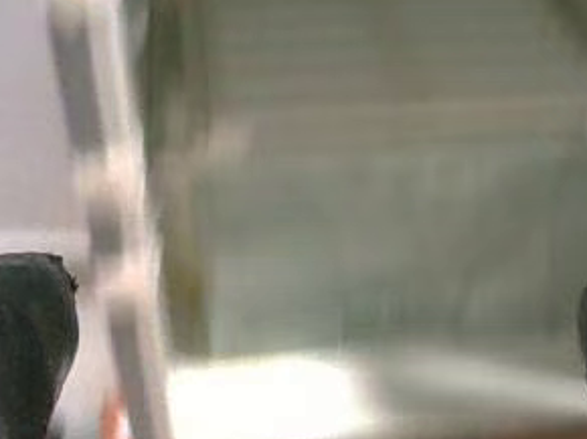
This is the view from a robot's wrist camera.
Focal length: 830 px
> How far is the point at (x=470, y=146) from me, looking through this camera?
roughly 24.2 inches
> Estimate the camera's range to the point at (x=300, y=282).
roughly 27.1 inches
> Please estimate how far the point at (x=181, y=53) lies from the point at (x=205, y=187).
roughly 5.2 inches
